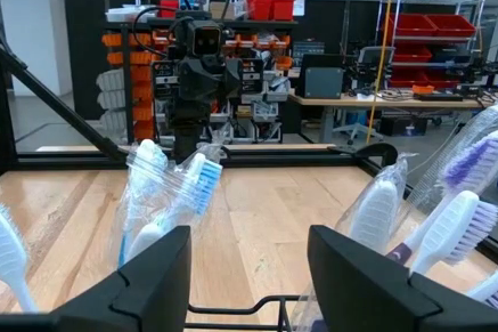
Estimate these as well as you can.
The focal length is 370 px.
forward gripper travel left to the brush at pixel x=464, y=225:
3.2 cm.
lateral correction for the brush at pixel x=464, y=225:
Right.
